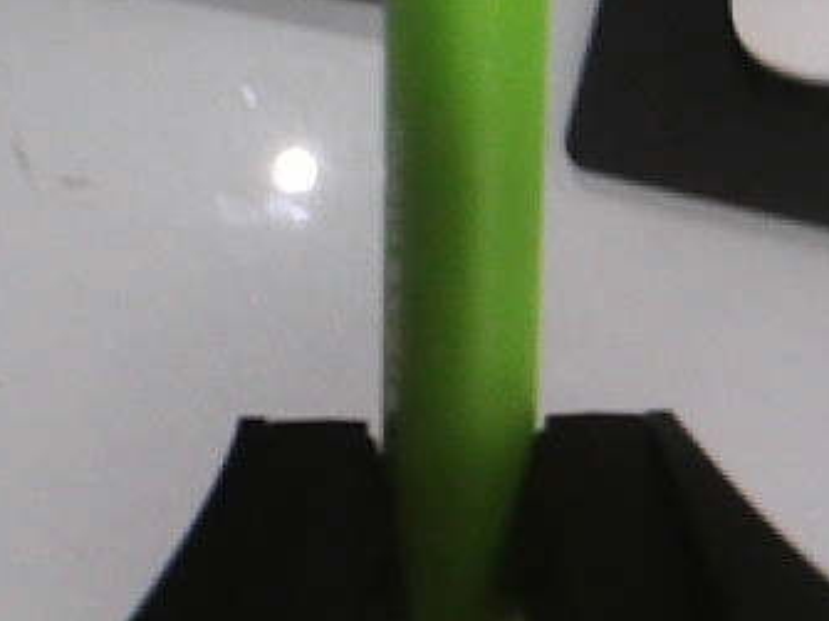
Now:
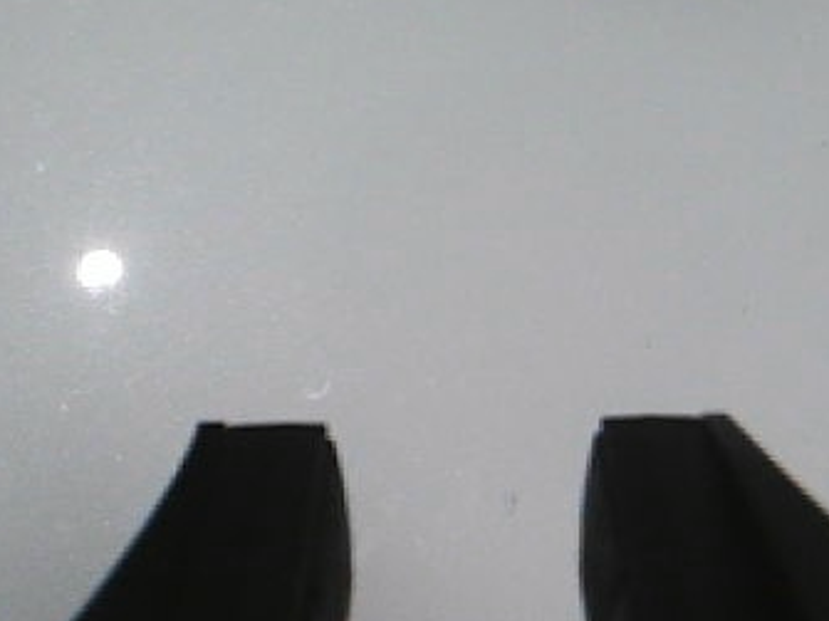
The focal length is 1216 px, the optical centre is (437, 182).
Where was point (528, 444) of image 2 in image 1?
out of view
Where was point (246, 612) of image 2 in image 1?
on the gripper
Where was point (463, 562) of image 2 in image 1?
out of view
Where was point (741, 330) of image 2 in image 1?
out of view
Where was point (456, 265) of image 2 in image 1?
out of view
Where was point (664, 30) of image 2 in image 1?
out of view
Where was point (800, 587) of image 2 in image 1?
on the gripper
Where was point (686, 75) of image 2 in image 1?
out of view
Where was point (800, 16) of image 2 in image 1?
out of view
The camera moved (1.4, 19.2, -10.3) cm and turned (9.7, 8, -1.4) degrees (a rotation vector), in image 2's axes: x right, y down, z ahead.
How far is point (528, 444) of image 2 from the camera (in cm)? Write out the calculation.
Match in image 1: out of view, so can't triangulate
Depth ≈ 35.6 cm
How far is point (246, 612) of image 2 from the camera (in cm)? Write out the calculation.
Match in image 1: it moves with the camera, so can't triangulate
Depth ≈ 8.3 cm
